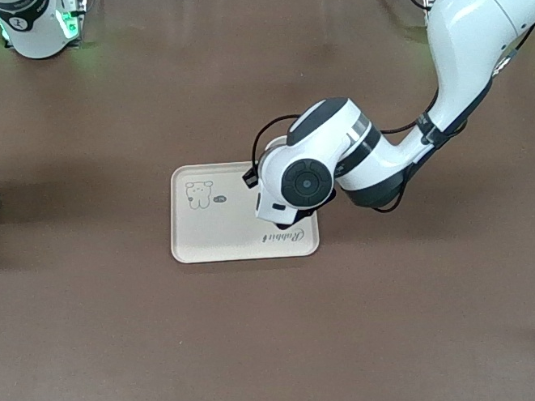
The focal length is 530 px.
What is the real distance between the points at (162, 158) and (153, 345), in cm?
40.7
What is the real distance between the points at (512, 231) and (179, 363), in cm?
73.3
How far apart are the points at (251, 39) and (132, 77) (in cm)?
29.8
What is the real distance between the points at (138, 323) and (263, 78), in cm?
61.6
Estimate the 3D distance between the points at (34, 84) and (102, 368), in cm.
68.7
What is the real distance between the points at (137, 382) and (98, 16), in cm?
89.0
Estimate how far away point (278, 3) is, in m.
1.320
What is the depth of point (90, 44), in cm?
129.7
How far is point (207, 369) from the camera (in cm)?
102.3
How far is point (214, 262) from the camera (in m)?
1.098
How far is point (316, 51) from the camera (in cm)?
127.2
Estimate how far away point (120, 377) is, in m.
1.025
